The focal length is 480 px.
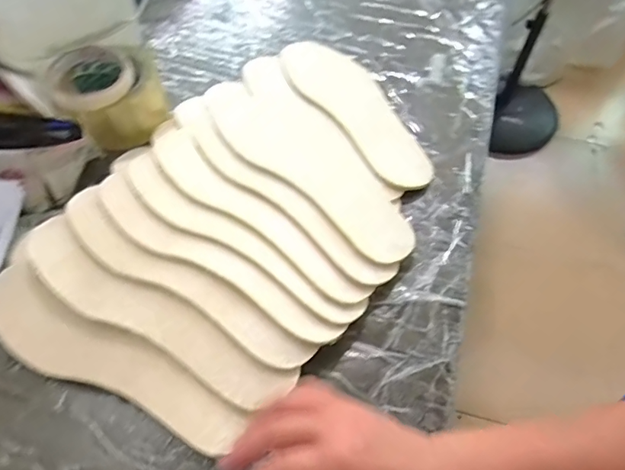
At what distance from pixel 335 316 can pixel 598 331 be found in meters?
1.387

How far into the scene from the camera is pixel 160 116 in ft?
1.810

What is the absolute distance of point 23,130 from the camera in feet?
1.666

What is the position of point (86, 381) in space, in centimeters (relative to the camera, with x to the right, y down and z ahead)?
(-18.6, 12.0, 39.5)

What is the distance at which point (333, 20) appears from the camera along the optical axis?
2.220 ft

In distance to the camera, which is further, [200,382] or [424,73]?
[424,73]

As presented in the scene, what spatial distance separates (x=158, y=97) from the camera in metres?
0.546

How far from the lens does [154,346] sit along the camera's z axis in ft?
1.302

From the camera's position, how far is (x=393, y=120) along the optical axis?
0.564m

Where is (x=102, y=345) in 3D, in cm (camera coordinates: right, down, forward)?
(-17.6, 9.3, 40.5)

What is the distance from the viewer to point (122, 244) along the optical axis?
1.423 ft

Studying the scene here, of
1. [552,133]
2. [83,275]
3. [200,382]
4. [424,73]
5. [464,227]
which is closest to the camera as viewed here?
[200,382]

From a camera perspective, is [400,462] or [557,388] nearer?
[400,462]

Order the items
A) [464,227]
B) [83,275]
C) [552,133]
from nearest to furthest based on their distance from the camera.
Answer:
[83,275] < [464,227] < [552,133]

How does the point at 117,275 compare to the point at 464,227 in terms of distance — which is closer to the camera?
the point at 117,275

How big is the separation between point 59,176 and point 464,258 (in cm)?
41.0

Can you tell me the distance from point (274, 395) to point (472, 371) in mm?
1433

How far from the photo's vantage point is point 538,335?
1576 millimetres

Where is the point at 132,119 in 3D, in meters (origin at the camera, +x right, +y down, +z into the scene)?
(-0.198, -0.127, 0.529)

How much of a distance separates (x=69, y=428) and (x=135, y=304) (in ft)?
0.352

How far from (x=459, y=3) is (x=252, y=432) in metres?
0.664

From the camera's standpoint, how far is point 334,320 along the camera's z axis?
0.401m

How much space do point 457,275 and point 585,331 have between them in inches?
50.73
